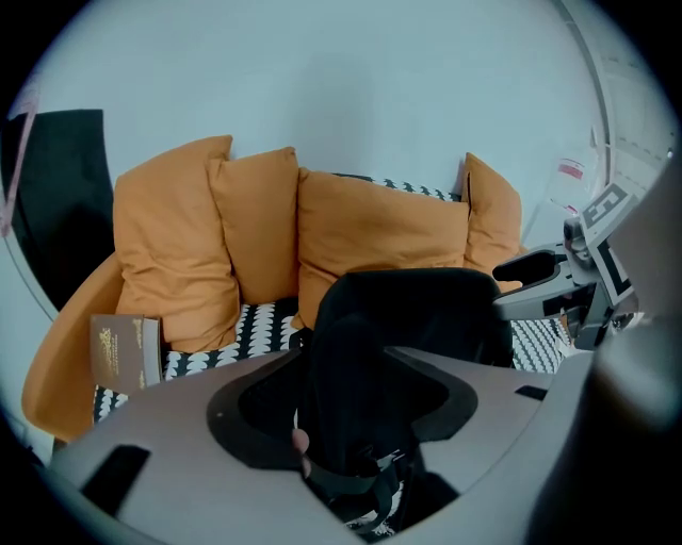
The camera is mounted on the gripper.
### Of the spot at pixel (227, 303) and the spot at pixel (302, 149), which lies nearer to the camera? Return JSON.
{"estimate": "spot at pixel (227, 303)"}

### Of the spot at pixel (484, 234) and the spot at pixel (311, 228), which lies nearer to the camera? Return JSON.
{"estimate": "spot at pixel (311, 228)"}

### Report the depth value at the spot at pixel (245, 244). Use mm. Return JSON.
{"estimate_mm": 301}

